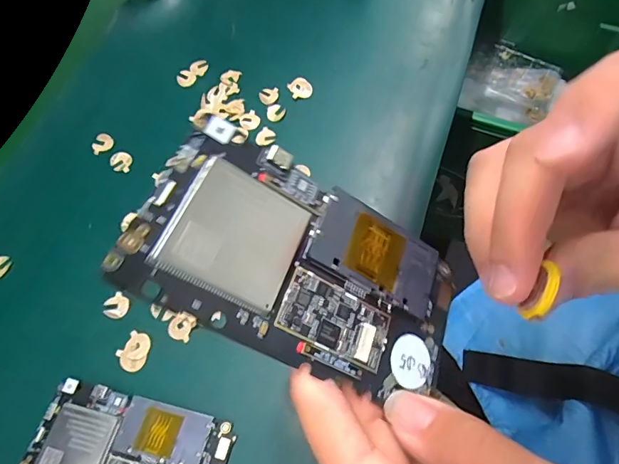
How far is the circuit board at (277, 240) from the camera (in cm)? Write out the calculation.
Edge pixels: (124, 220), (435, 371)
Physical size ≈ 12.5 cm
Size in the image = √((435 - 124)² + (371 - 220)²) = 346 px
Focal length ≈ 430 px
Distance = focal length · physical size / size in the image = 430 · 12.5 / 346 = 15.5 cm
